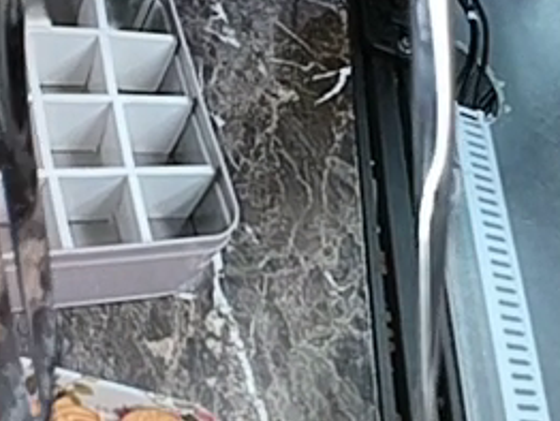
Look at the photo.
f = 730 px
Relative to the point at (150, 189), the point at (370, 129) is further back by 162 millimetres.
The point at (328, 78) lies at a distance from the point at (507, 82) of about 201 millimetres.
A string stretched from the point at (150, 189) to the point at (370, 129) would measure 213 millimetres.
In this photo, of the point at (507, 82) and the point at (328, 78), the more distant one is the point at (507, 82).
